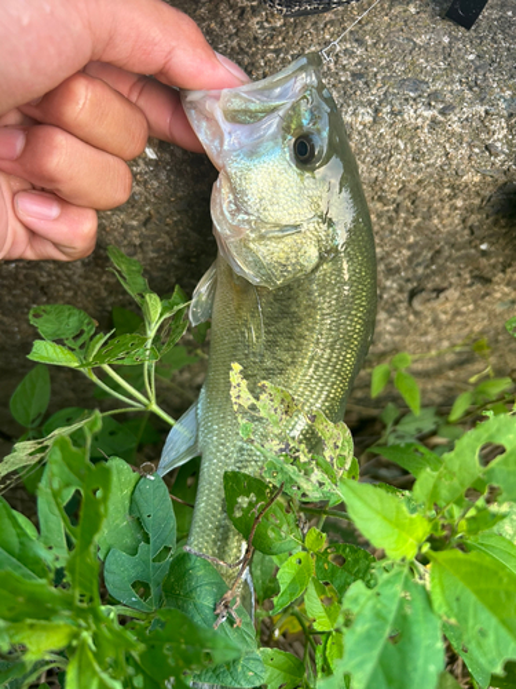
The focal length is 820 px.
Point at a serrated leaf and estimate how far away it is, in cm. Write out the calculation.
Location: (147, 553)
Opposite edges: (131, 607), (161, 478)
Span in pixels = √((161 - 131)² + (607 - 478)²) = 132 px
Actual span ≈ 4.3 cm
Distance = focal length × actual span / span in pixels = 820 × 4.3 / 132 = 26.7 cm
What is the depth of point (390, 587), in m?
0.220
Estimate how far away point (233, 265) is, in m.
0.339
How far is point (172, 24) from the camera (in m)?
0.302
